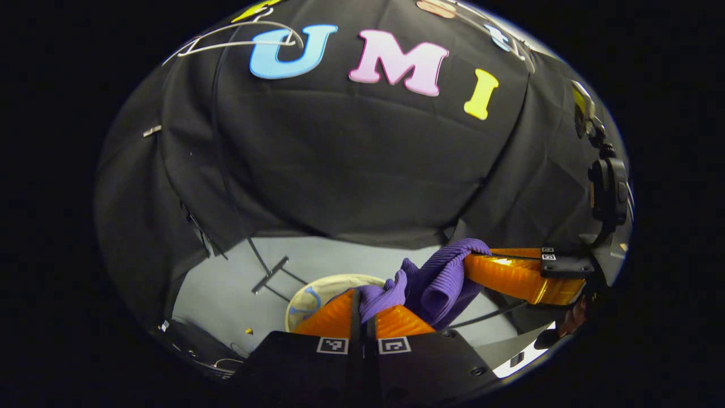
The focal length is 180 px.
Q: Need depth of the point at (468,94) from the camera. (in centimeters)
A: Its depth is about 52.3 centimeters.
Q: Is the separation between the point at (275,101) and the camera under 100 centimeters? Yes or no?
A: yes
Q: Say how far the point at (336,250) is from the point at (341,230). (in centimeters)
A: I'd say 14.2 centimeters.
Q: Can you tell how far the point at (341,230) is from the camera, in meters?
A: Roughly 1.020 meters from the viewpoint.
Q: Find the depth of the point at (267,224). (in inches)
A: I'd say 36.2 inches.
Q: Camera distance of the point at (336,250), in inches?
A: I'd estimate 40.9 inches.
